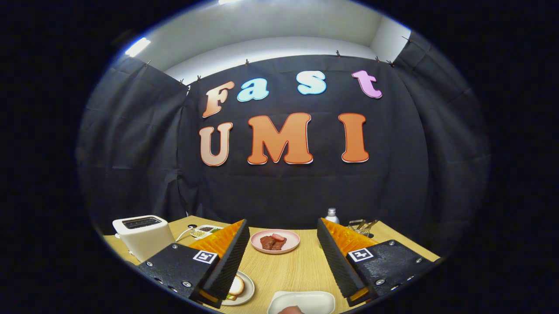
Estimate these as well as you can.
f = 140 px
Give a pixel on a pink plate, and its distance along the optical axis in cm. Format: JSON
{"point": [288, 246], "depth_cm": 45.6}
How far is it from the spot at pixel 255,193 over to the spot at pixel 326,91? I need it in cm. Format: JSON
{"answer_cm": 84.7}
